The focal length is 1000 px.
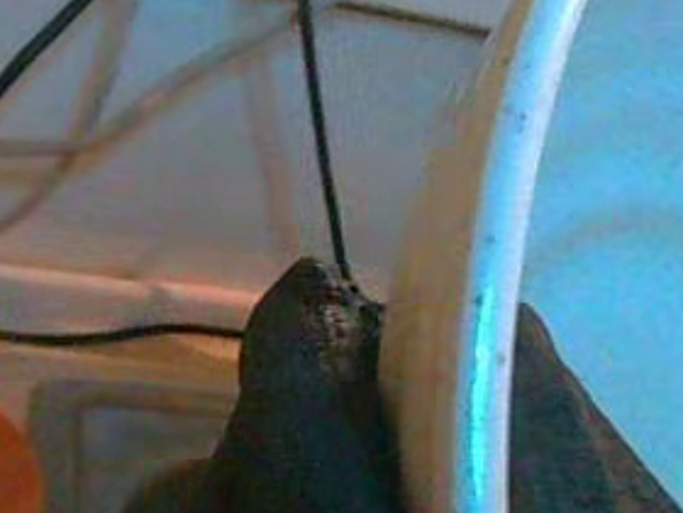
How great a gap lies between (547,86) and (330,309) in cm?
2.8

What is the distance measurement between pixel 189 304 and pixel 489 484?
1.654 ft

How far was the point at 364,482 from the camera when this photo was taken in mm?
63

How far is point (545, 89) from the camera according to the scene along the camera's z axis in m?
0.063

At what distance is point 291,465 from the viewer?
6.3cm

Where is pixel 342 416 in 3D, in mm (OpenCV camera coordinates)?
(0, 11, 69)

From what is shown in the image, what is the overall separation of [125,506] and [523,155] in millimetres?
359

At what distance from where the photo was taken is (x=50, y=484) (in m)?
0.386

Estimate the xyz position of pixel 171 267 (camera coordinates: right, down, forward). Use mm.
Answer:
(-99, 7, 555)

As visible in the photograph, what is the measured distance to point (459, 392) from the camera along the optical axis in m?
0.061

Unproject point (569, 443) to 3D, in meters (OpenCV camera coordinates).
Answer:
(0.015, 0.013, 0.067)

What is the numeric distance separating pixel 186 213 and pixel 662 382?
0.427 meters

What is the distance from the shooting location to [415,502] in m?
0.063

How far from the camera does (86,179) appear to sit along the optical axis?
1.735 ft

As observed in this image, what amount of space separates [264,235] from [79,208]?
105 mm

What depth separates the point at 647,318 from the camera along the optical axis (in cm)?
14.4

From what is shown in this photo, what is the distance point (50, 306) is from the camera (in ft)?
1.738
